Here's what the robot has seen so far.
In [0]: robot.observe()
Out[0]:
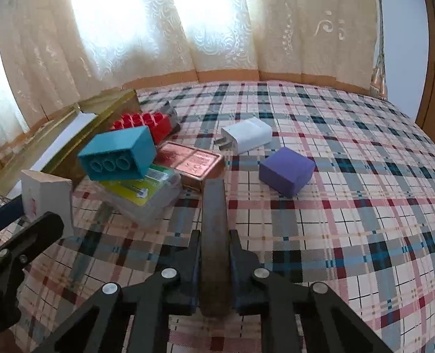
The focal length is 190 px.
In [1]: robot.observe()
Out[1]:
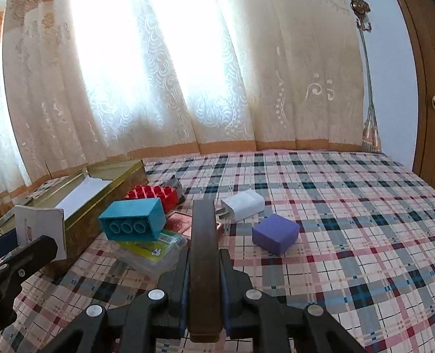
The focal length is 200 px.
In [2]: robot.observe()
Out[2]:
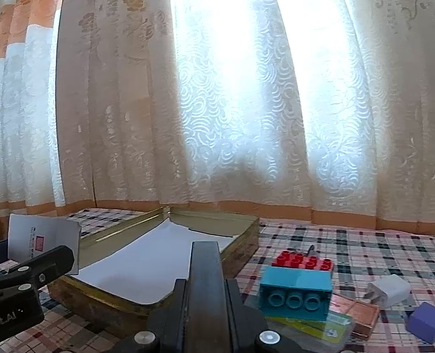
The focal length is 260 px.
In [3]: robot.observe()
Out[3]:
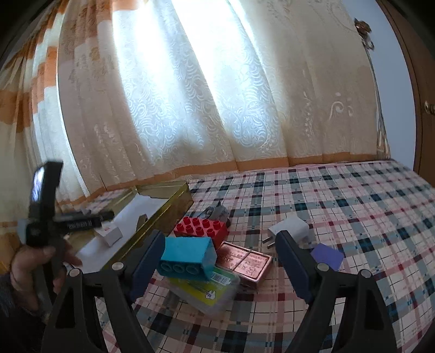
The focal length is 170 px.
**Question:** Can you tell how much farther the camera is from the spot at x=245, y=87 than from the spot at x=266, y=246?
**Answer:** approx. 134 millimetres

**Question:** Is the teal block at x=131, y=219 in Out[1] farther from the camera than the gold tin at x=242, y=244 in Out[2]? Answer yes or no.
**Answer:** no

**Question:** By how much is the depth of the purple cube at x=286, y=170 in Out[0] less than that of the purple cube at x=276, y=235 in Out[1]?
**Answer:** 37 millimetres

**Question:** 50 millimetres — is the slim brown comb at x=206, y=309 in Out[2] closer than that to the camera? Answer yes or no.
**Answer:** no

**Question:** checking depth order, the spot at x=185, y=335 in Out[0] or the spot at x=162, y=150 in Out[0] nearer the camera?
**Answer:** the spot at x=185, y=335 in Out[0]

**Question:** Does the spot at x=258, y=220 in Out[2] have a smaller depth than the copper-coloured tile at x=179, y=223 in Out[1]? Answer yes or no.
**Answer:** no

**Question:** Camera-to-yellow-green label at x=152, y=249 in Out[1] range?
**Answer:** approx. 180 millimetres

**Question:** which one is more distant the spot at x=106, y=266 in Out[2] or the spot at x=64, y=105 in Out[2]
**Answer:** the spot at x=64, y=105 in Out[2]

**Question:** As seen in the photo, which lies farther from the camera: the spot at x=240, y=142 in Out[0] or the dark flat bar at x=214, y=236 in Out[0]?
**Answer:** the spot at x=240, y=142 in Out[0]

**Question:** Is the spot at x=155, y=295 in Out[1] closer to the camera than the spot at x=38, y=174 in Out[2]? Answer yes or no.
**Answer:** yes

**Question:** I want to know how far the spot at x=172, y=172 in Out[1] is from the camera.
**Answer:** approx. 442 millimetres

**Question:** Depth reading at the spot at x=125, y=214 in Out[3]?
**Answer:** approx. 370 millimetres

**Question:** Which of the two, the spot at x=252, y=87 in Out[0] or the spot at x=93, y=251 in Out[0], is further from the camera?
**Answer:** the spot at x=252, y=87 in Out[0]

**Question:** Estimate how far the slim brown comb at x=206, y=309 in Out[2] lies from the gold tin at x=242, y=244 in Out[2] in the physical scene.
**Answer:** approx. 258 millimetres

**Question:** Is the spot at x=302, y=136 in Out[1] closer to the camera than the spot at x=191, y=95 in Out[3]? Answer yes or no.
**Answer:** no

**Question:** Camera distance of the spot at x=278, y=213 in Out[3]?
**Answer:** approx. 270 millimetres

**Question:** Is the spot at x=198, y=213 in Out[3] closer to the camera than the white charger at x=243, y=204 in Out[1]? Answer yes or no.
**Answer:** no

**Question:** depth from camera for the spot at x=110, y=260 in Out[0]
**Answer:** approx. 127 millimetres

